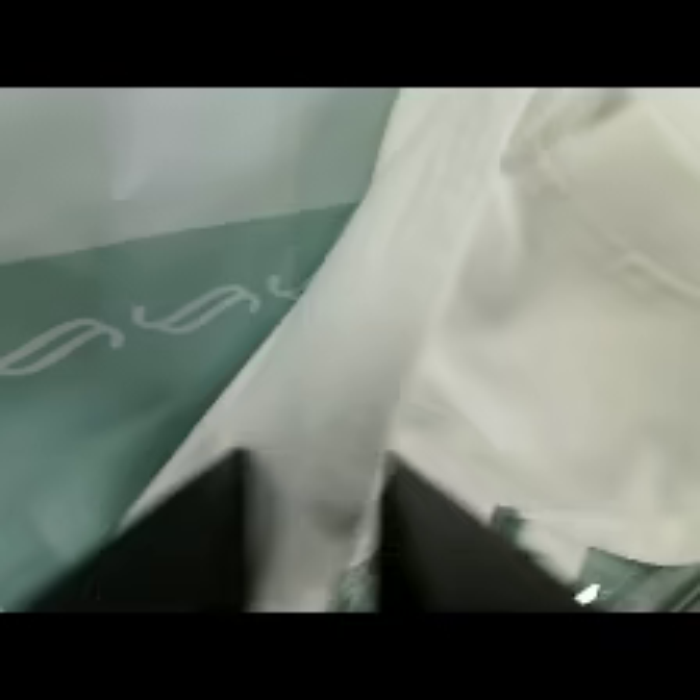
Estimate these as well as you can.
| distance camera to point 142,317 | 17 centimetres |
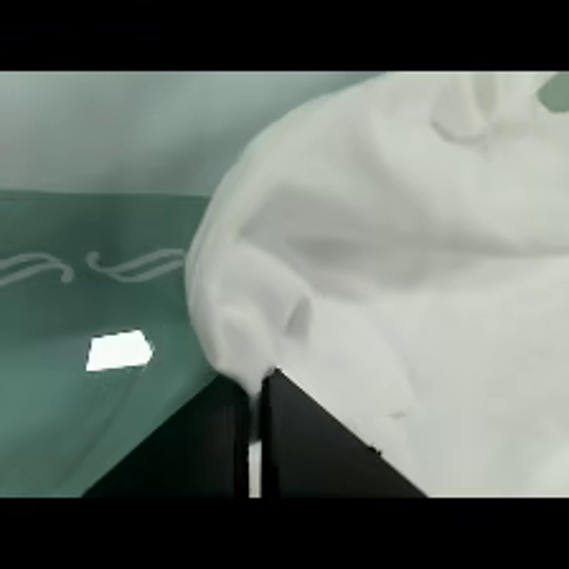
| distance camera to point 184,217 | 16 centimetres |
